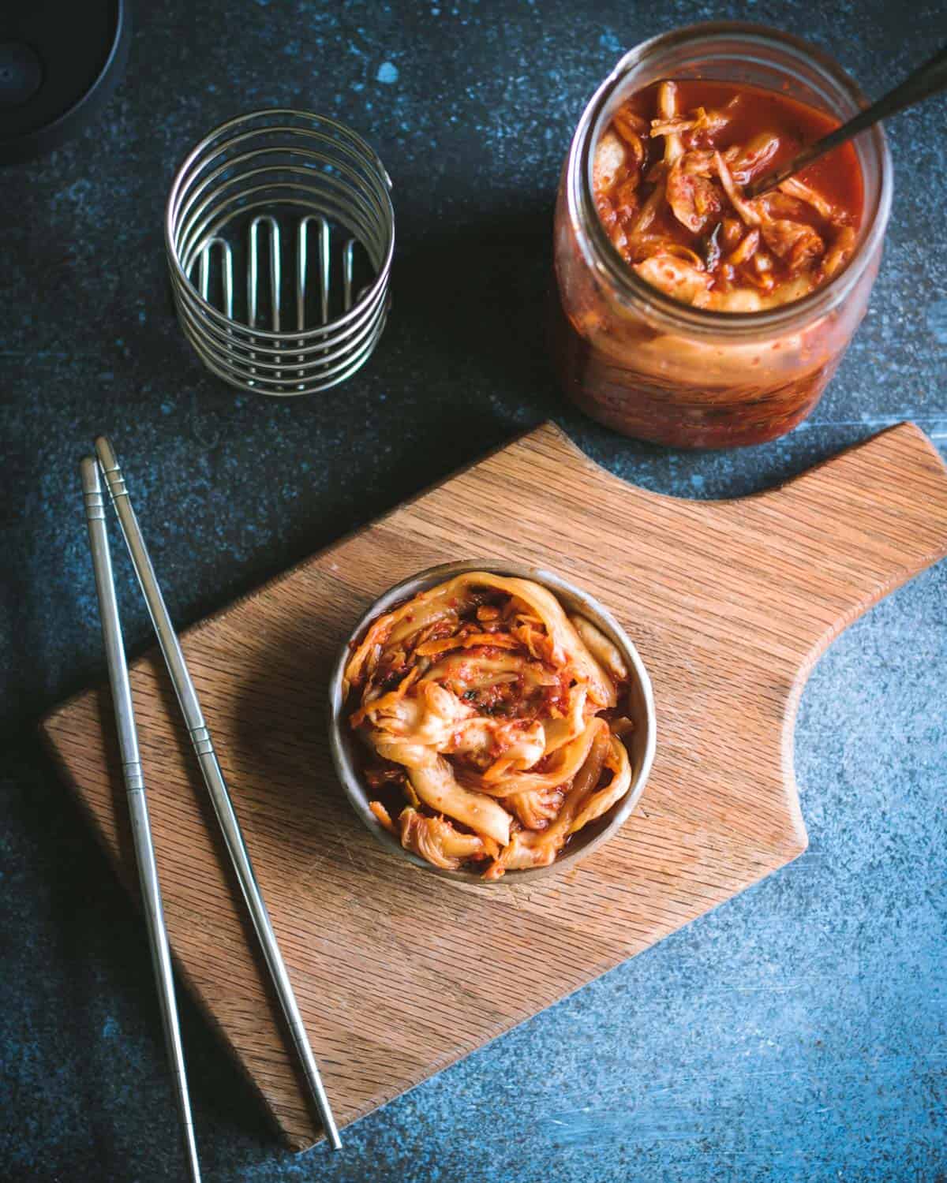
[INFO] camera range to the bowl of kimchi seen at <490, 721>: 504 mm
[INFO] the metal chopstick seen at <215, 778> to the small ceramic bowl seen at <570, 605> straight line: 116 mm
[INFO] the small ceramic bowl seen at <570, 605> depth: 524 mm
[INFO] the small ceramic bowl seen at <570, 605> aperture needed: 91 mm
[INFO] the glass jar of kimchi seen at <705, 250> - width: 89 mm
[INFO] the bowl of kimchi seen at <490, 721> grasp width: 92 mm
